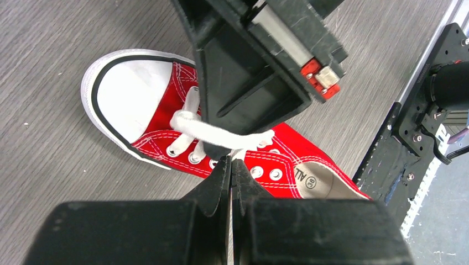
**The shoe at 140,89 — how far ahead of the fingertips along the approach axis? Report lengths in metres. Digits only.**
0.046

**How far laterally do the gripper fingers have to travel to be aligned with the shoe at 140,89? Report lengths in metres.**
left by 0.061

